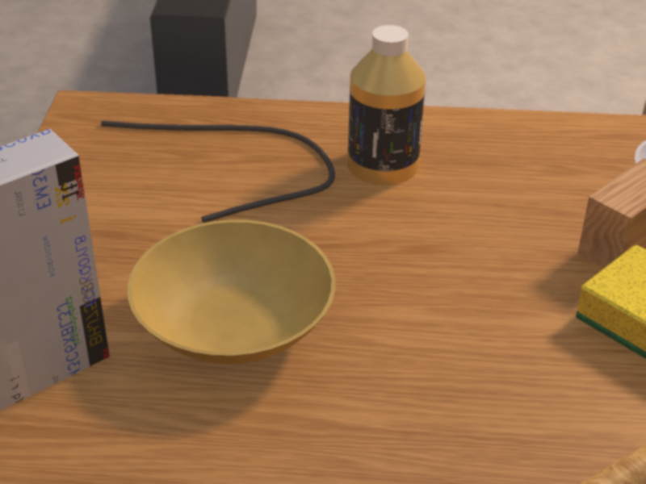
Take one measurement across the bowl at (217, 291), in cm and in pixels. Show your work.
Real size ≈ 15.0 cm
Endpoints: (127, 291), (334, 291)
Size in the image = 334 − 127 = 207 px
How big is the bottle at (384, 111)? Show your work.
Real size ≈ 14.0 cm
Endpoints: (379, 184), (392, 25)
Size in the image = √((392 − 379)² + (184 − 25)²) = 160 px
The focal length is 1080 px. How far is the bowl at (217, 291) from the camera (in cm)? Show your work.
Depth = focal length × real size ÷ size in the image = 1080 × 15.0 ÷ 207 = 78.3 cm
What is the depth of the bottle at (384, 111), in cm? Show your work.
Depth = focal length × real size ÷ size in the image = 1080 × 14.0 ÷ 160 = 94.5 cm
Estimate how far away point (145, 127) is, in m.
1.026
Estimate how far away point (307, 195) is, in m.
0.947
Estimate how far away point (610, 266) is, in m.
0.827
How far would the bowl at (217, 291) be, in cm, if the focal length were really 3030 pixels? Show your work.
Depth = focal length × real size ÷ size in the image = 3030 × 15.0 ÷ 207 = 219.6 cm
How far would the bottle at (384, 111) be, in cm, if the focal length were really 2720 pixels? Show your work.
Depth = focal length × real size ÷ size in the image = 2720 × 14.0 ÷ 160 = 238.0 cm
